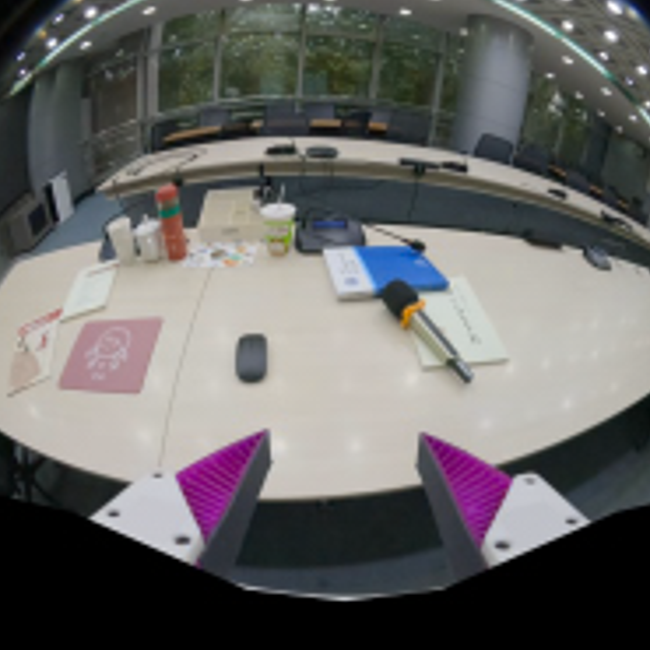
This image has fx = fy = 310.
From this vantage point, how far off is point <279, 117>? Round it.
Estimated at 237 cm.

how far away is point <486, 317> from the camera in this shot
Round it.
Maybe 68 cm.

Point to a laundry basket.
I can't answer that: there isn't a laundry basket in the photo.

